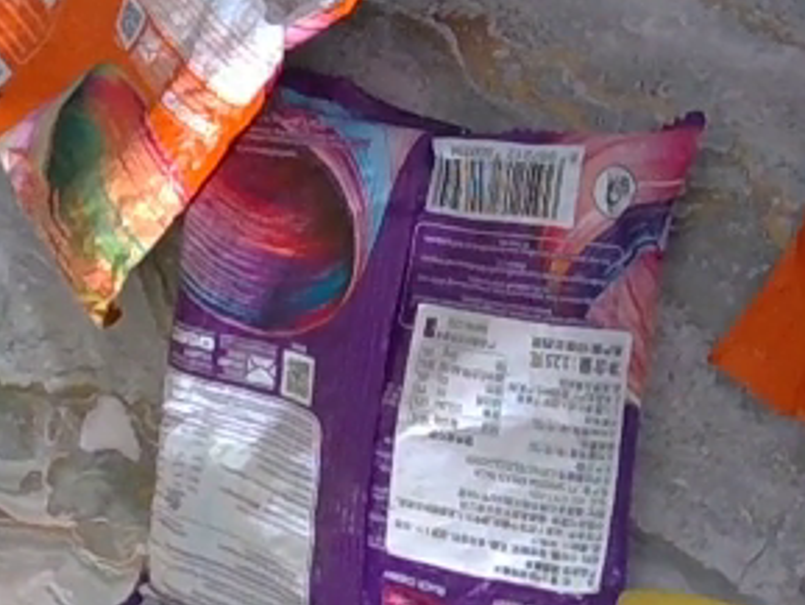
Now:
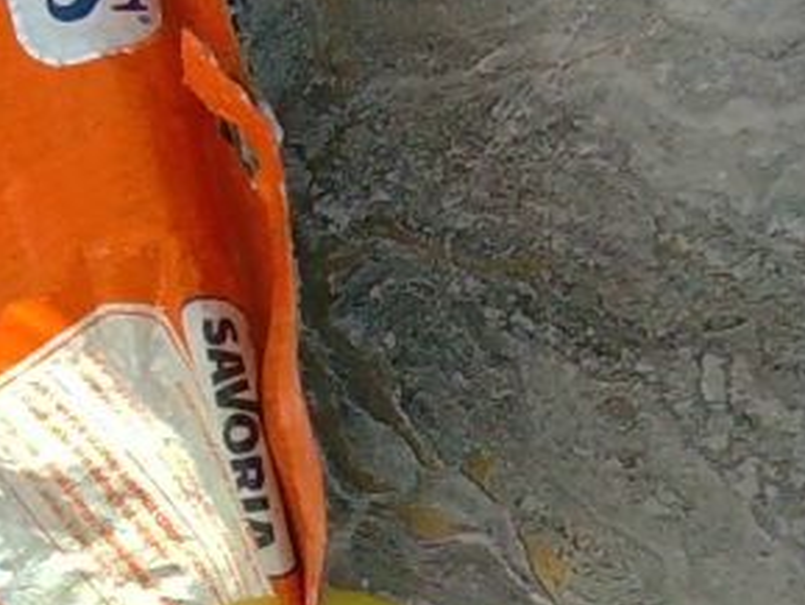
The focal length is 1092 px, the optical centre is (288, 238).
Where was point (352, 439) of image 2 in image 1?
out of view
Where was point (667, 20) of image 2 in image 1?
out of view
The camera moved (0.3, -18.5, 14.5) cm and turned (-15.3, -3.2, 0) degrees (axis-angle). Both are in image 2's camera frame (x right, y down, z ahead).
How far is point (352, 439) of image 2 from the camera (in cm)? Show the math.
Match in image 1: out of view, so can't triangulate
Depth ≈ 13.4 cm
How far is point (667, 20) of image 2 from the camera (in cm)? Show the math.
Match in image 1: out of view, so can't triangulate
Depth ≈ 10.7 cm
